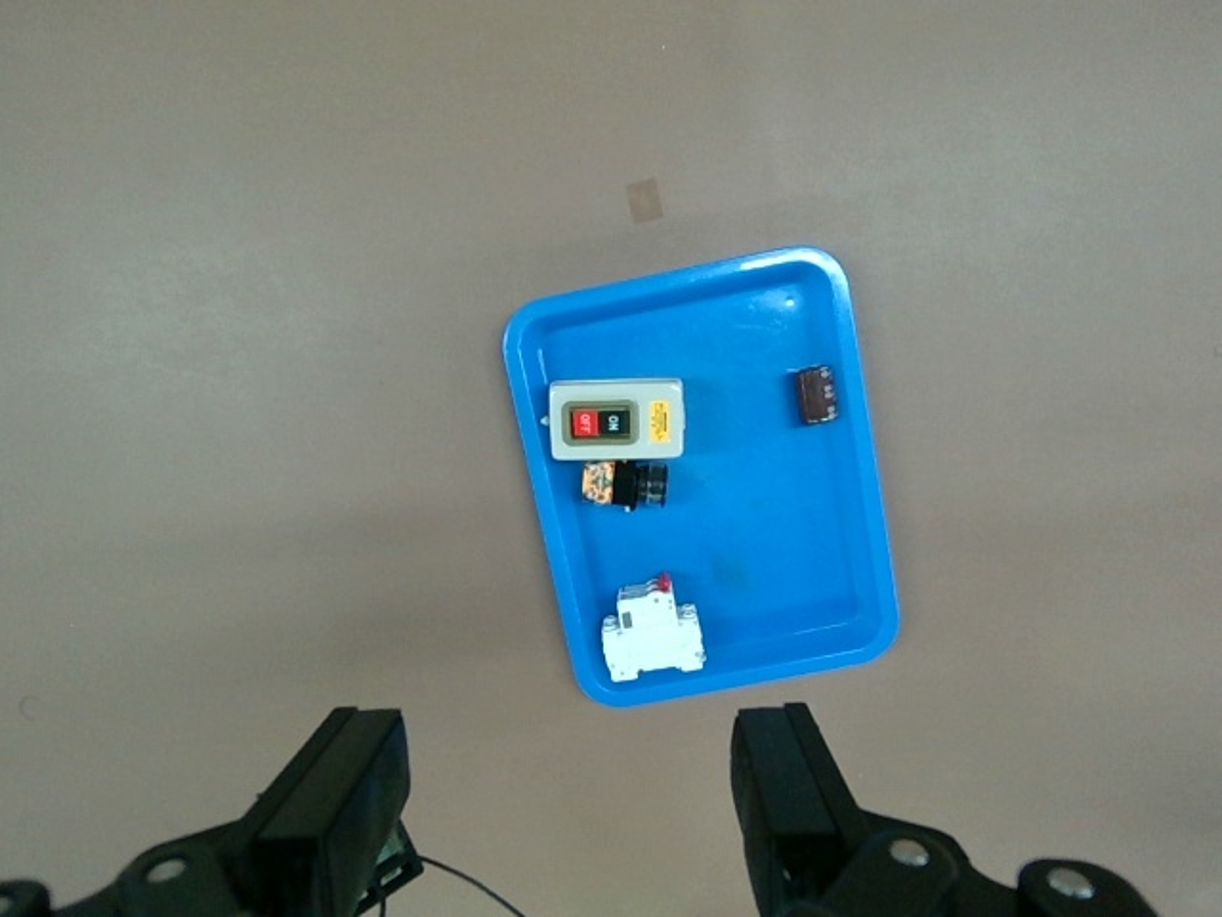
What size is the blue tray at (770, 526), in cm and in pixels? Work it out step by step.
Real size ≈ 32.8 cm
Edge pixels: (666, 274), (748, 683)
Apparent size = √((748 − 666)² + (683 − 274)²) = 417 px
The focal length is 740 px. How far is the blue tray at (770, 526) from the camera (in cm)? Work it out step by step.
Distance from the camera = focal length × real size / apparent size = 740 × 32.8 / 417 = 58.2 cm
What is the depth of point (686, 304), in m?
0.579
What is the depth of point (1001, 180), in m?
0.558
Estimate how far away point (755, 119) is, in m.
0.556
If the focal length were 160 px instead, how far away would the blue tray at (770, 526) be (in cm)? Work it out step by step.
Distance from the camera = focal length × real size / apparent size = 160 × 32.8 / 417 = 12.6 cm
